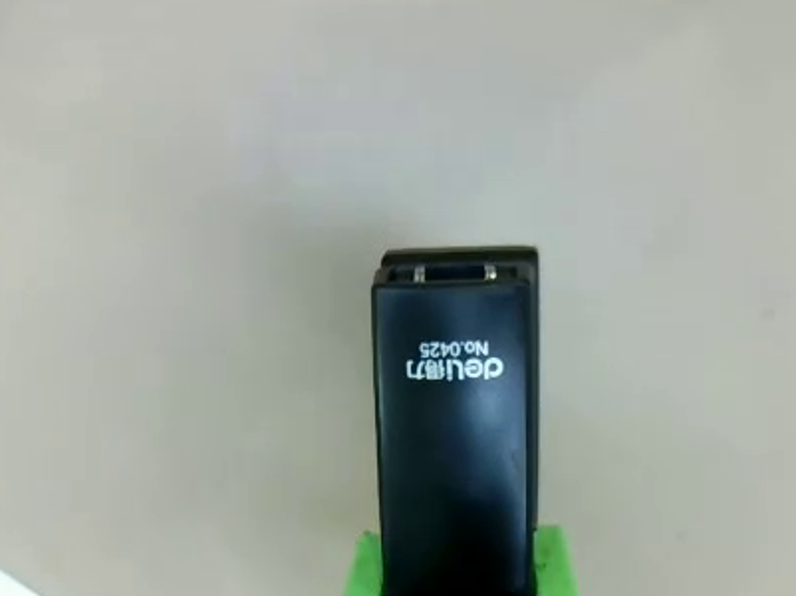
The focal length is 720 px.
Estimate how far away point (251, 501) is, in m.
0.28
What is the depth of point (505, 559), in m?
0.13
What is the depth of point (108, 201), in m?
0.24
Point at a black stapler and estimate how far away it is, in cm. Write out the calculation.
Location: (453, 426)
Opposite edges: (379, 533), (533, 530)
Span in pixels = sqrt((533 - 379)^2 + (533 - 530)^2) = 154 px
Actual span ≈ 2.8 cm
Distance = focal length * actual span / span in pixels = 720 * 2.8 / 154 = 13.1 cm
